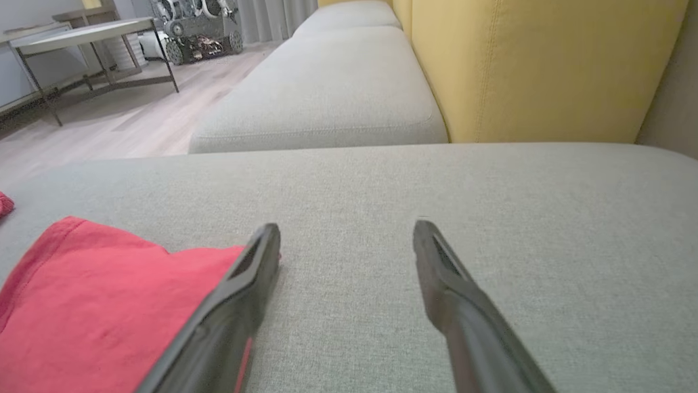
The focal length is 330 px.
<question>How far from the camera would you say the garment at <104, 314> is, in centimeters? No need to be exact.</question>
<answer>23</answer>
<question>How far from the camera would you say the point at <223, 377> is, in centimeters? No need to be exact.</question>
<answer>7</answer>
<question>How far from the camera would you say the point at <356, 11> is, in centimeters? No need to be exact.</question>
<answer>206</answer>
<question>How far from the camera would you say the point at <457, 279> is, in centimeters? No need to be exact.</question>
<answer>8</answer>
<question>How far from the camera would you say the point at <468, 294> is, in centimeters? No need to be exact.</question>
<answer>8</answer>
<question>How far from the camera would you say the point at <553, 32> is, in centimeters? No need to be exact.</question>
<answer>50</answer>
